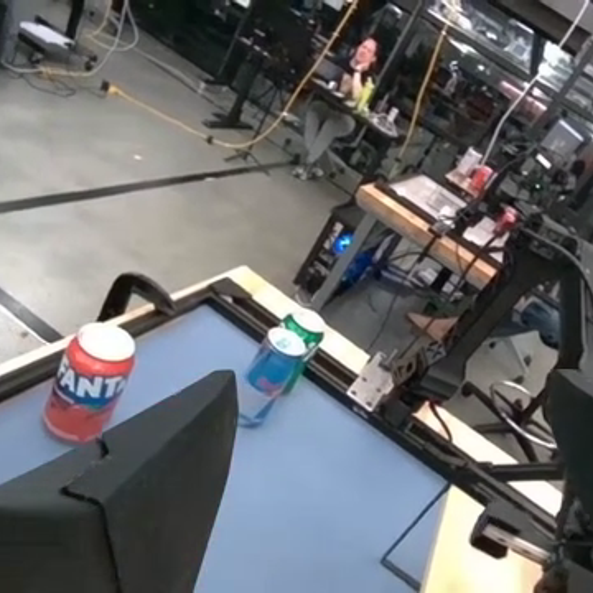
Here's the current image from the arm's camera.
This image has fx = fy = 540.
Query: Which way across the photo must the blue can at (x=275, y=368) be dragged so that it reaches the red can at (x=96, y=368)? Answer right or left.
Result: Left.
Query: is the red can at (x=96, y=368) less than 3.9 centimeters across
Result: No.
